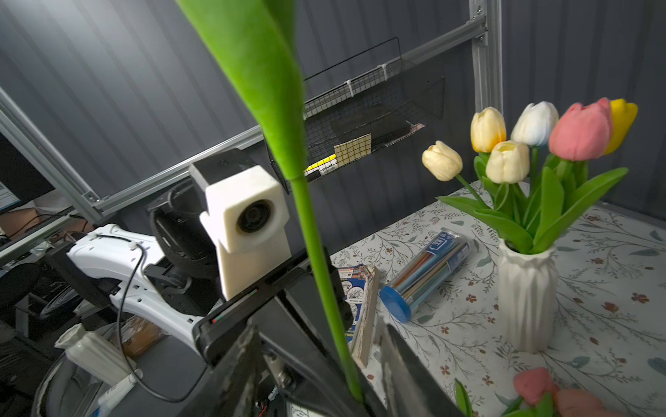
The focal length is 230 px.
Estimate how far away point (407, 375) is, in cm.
6.9
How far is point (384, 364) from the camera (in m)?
0.093
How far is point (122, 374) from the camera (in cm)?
57.7
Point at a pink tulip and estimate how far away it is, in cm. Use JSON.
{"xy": [581, 133], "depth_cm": 18.7}
